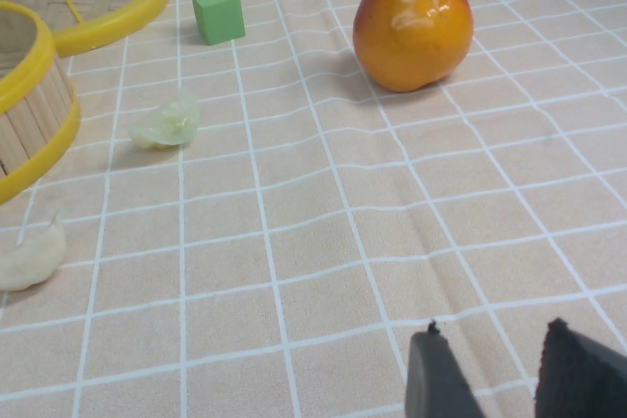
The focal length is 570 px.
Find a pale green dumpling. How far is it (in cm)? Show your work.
Location: (165, 129)
Edge pixels: (156, 108), (183, 143)
Apparent size = √((183 - 156)² + (143 - 108)²) = 44 px
Physical size ≈ 3.2 cm
Distance from the camera = focal length × physical size / apparent size = 570 × 3.2 / 44 = 41.5 cm
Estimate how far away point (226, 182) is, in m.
0.357
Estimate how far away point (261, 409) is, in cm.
24.1
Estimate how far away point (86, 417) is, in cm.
25.0
